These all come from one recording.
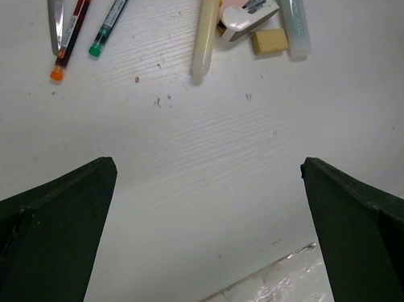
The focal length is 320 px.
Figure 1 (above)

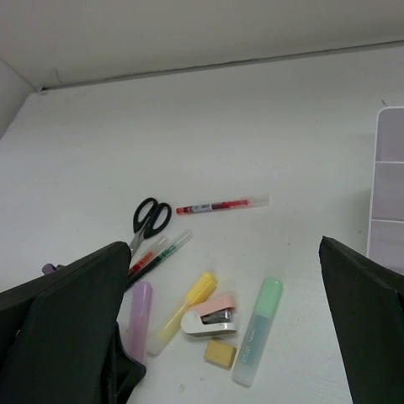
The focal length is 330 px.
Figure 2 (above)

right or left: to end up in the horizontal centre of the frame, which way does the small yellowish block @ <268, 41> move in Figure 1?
Left.
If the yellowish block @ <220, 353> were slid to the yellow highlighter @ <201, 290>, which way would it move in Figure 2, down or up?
Up.
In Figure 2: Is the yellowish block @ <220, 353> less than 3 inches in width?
Yes.
